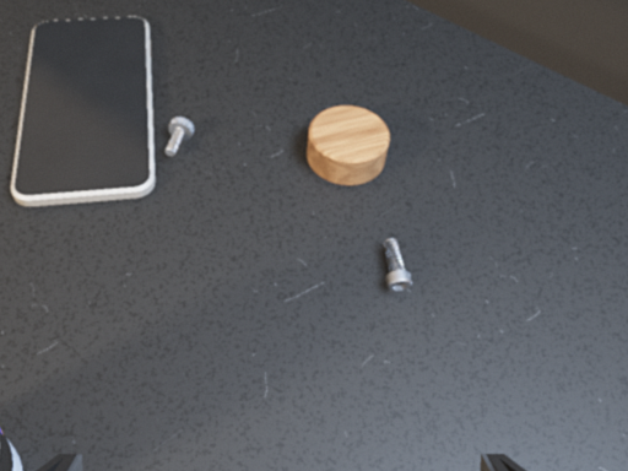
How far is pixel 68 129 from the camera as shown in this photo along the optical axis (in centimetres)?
39.3

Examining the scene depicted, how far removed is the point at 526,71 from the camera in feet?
1.53

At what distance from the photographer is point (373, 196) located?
39.0 cm

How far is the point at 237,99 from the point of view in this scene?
16.93 inches

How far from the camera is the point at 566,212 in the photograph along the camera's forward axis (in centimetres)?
39.3

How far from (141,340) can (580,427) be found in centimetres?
20.4

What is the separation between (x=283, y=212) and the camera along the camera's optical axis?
1.240 feet

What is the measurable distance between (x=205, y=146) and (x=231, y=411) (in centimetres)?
16.5

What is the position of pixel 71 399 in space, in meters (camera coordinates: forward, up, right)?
(0.305, -0.073, -0.108)

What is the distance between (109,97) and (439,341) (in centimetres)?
24.0

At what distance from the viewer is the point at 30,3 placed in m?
0.47

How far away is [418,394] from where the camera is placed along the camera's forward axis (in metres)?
0.32

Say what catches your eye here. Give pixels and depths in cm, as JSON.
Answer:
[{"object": "cylinder", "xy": [347, 145], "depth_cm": 38.3}, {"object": "phone", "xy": [86, 113], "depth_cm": 40.2}, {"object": "bolt", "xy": [395, 268], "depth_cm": 34.9}]

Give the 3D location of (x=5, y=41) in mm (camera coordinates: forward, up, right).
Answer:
(449, 130, -206)

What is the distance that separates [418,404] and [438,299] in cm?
5.8

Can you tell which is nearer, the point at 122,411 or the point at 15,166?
the point at 122,411
